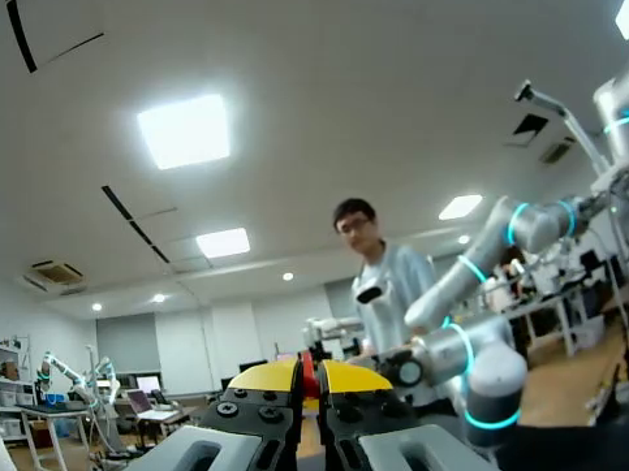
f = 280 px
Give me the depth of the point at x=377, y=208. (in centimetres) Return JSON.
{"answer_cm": 355}
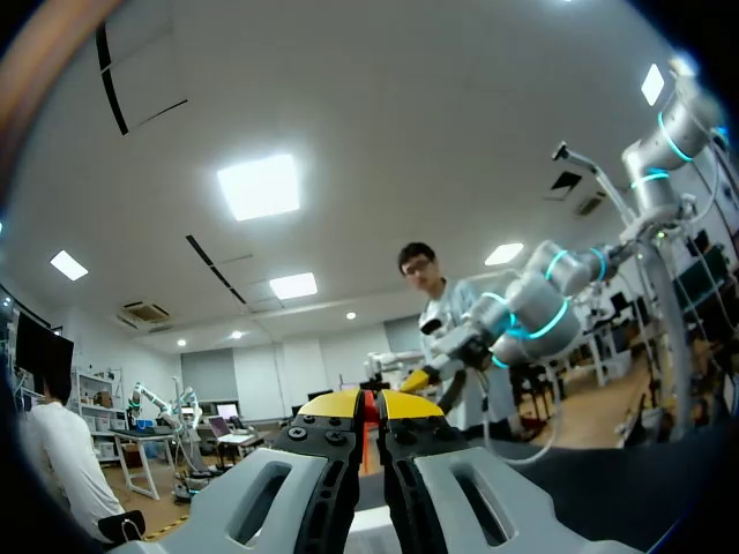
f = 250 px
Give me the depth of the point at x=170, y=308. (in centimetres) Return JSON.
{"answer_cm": 279}
